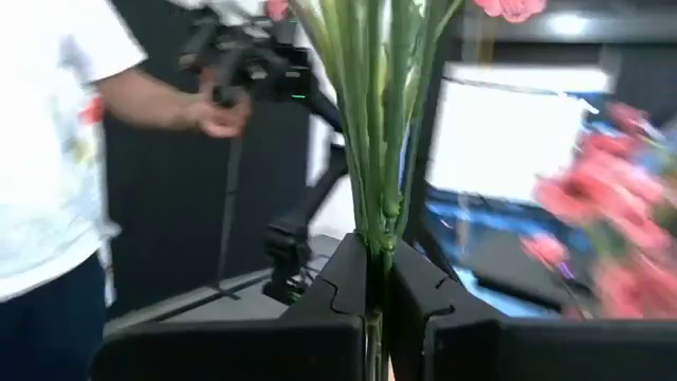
For the green stems at (377, 126) and the surface at (557, 55), which is farther from the camera?
=> The surface at (557, 55)
From where this photo was taken, how far away is the surface at (178, 297)? I need it in metres.
=> 2.09 metres
Would the surface at (257, 33) be more than 0.3 metres from the camera in this shot?
=> Yep
What distance separates the surface at (526, 196) from the camera? I need it in metres.
=> 2.79 metres
Determine whether the surface at (117, 297) or the surface at (339, 288) is closer to the camera.
=> The surface at (339, 288)
